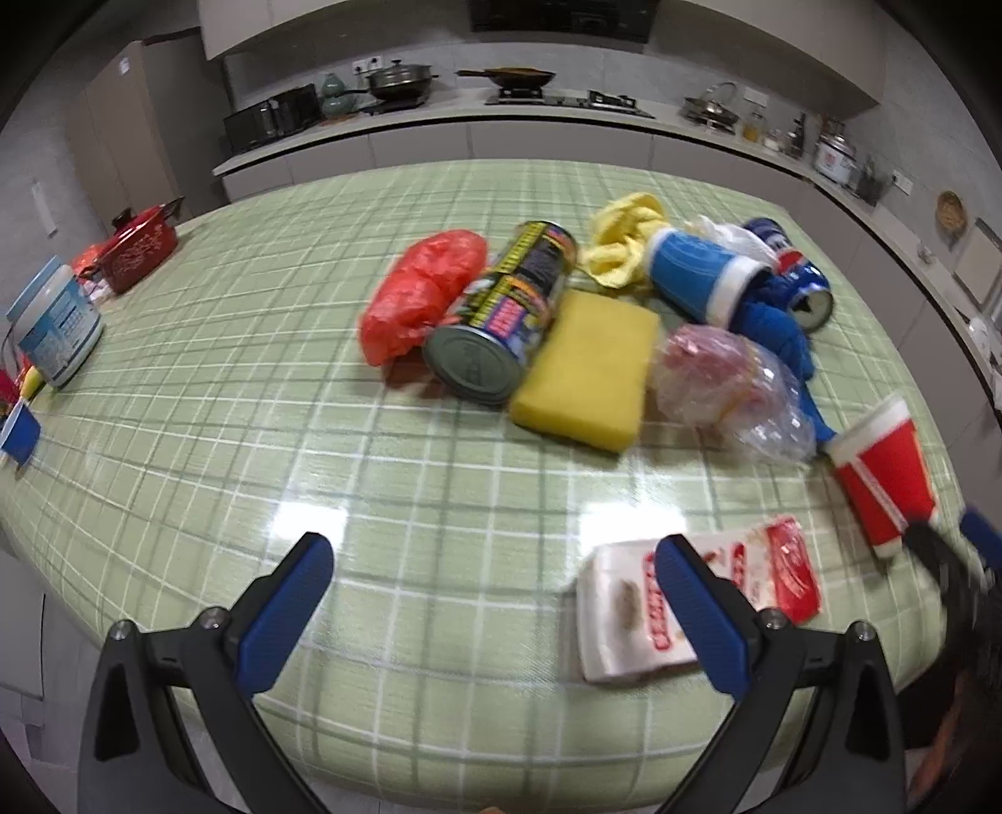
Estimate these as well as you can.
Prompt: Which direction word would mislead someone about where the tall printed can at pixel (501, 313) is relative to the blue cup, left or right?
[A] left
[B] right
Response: B

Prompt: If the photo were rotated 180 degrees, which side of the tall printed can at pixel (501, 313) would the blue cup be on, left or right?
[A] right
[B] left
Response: B

